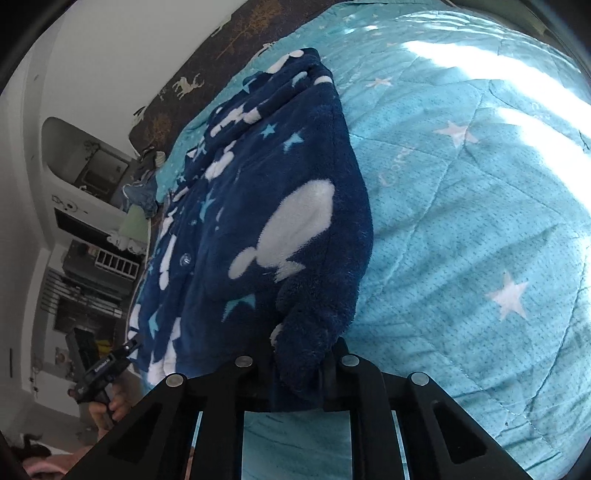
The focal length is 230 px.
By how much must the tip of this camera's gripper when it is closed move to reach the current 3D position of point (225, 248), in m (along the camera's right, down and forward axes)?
(-0.058, -0.046, 0.045)

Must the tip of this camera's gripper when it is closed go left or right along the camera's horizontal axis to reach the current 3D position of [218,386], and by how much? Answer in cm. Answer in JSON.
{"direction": "left", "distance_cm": 2.8}

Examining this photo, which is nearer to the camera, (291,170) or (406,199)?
(406,199)

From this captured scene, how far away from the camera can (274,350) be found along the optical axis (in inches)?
3.59

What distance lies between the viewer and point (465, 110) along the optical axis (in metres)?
0.100

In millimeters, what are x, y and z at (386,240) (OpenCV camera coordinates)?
(46, -10, 111)

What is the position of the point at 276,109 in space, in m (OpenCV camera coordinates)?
(-0.028, -0.201, 0.255)

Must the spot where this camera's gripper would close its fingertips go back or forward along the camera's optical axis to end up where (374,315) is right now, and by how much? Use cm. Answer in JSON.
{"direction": "back", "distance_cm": 2.7}

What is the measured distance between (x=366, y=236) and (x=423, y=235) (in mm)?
29

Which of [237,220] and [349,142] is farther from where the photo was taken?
[237,220]

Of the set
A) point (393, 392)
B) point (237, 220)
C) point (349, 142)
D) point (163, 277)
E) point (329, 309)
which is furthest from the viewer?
point (163, 277)

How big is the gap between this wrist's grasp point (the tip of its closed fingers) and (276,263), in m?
0.037

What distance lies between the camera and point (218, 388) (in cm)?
6.4

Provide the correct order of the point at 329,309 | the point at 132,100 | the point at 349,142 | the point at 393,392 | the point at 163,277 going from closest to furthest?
1. the point at 393,392
2. the point at 329,309
3. the point at 349,142
4. the point at 163,277
5. the point at 132,100

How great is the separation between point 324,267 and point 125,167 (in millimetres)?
4101

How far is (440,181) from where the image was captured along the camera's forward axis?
101mm

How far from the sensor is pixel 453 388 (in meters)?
0.066

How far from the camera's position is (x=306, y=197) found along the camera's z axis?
13.3 cm

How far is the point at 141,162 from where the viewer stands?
3.483 feet

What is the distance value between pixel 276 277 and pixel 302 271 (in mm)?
20

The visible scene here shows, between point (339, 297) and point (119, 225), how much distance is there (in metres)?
3.452

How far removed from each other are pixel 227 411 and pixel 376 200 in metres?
0.124

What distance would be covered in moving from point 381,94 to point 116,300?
5.054 meters

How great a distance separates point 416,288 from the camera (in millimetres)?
93

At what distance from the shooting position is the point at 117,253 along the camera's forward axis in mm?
3167

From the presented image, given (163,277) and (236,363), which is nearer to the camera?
(236,363)

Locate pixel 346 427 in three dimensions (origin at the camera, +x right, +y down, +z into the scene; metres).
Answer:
(0.024, 0.080, 0.086)
